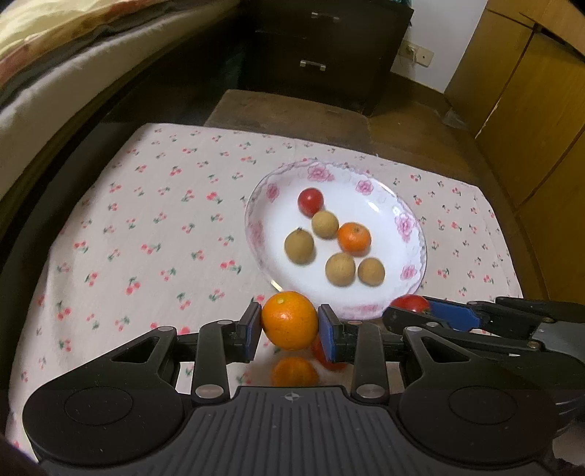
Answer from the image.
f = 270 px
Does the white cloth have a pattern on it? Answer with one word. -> Yes
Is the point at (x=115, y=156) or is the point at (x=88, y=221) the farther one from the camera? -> point at (x=115, y=156)
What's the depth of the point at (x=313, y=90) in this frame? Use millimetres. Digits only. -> 923
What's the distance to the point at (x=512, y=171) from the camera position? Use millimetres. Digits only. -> 705
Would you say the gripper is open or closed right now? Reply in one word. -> Closed
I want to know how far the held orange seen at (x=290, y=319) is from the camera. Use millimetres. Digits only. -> 140
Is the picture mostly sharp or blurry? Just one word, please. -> Sharp
